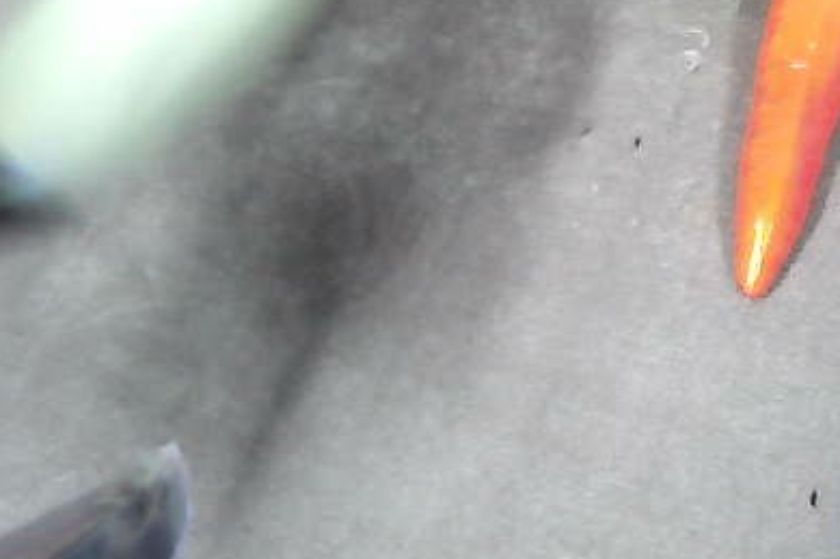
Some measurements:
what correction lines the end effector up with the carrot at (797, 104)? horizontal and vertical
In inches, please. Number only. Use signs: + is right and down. (4.0, -0.3)
